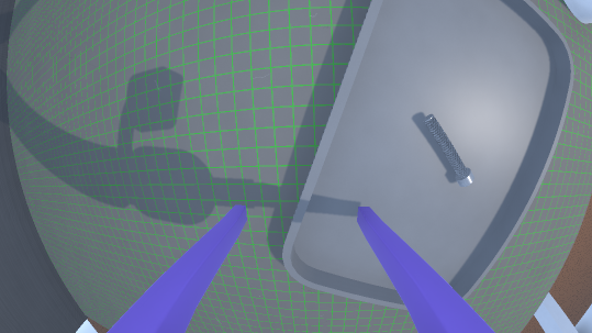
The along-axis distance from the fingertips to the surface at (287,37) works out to 0.7 cm.
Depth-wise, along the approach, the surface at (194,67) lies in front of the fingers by 1.6 cm.
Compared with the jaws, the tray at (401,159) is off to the right.
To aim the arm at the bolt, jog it 10.3 cm to the right and 3.0 cm up.
